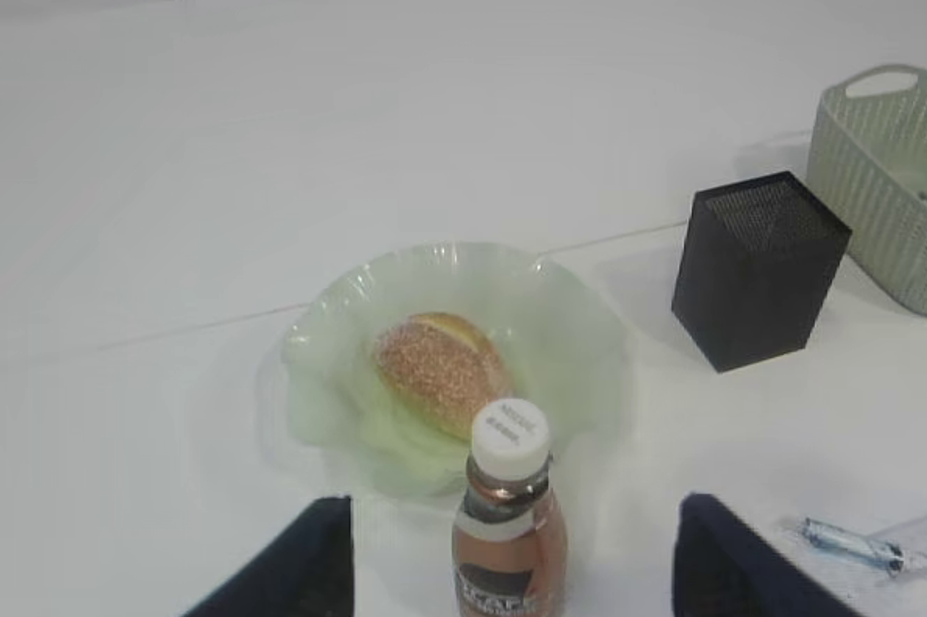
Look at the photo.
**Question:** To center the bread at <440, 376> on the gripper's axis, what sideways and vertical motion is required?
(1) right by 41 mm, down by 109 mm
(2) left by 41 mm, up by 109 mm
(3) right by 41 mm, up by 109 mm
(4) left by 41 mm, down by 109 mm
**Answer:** (4)

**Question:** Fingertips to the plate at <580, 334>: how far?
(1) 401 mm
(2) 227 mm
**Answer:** (1)

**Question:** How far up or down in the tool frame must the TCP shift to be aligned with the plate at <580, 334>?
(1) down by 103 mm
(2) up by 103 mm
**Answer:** (1)

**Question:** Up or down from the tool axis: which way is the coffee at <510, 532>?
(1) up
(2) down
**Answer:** (2)

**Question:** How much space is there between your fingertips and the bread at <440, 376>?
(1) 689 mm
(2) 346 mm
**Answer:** (2)

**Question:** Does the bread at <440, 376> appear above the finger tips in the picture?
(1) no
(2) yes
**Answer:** (2)

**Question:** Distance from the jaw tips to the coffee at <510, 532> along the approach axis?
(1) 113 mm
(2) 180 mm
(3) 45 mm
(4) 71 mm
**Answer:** (2)

